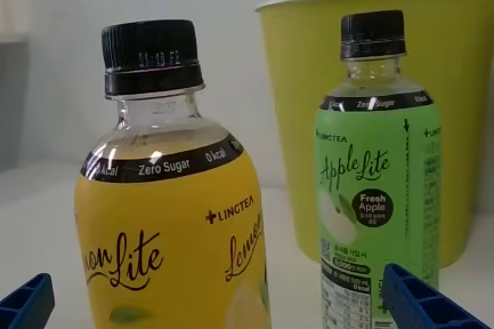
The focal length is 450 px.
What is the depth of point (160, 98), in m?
0.133
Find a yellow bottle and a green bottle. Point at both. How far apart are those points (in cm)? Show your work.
Yellow bottle: pixel (171, 233), depth ≈ 12.5 cm
Green bottle: pixel (377, 149), depth ≈ 20.6 cm
Gap across the image ≈ 8.9 cm
Depth gap = 20.6 - 12.5 = 8.1 cm
Straight-line distance = sqrt(gap across the image^2 + depth gap^2) = sqrt(8.9^2 + 8.1^2) = 12.0 cm
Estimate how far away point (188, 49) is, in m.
0.136
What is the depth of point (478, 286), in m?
0.341
